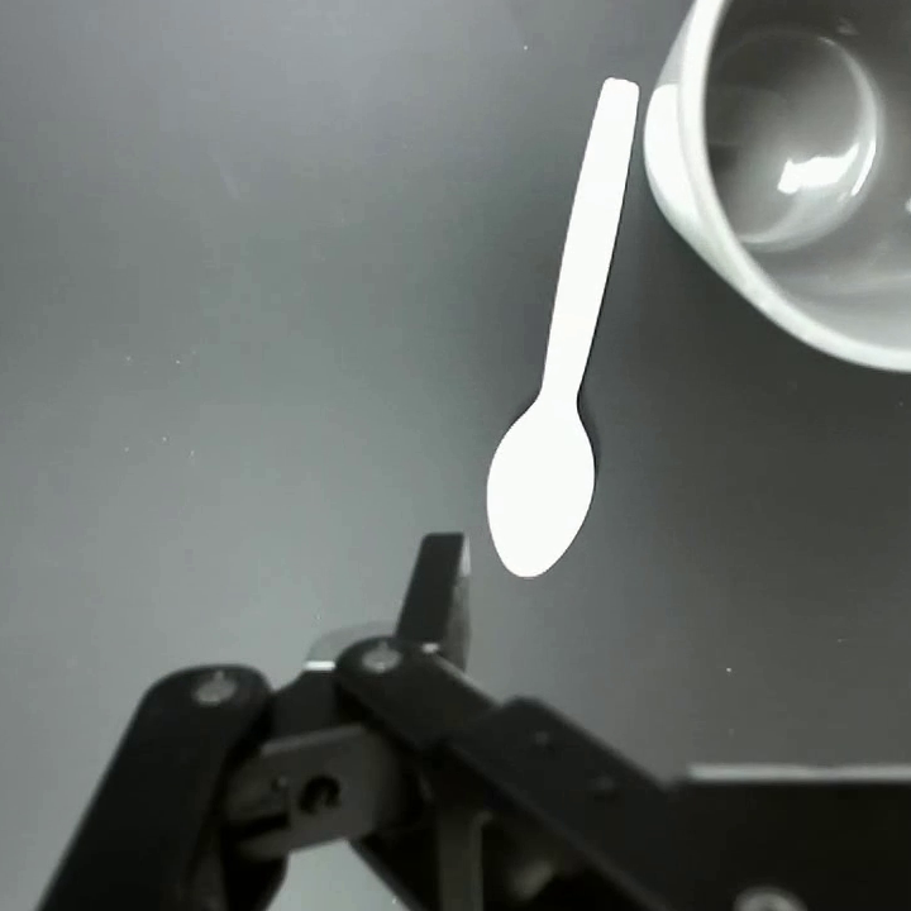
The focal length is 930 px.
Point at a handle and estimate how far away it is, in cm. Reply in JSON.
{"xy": [602, 179], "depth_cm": 26.5}
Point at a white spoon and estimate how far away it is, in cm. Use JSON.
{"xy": [540, 472], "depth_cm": 28.9}
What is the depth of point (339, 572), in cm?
30.1
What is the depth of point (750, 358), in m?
0.283
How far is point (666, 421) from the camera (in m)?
0.287
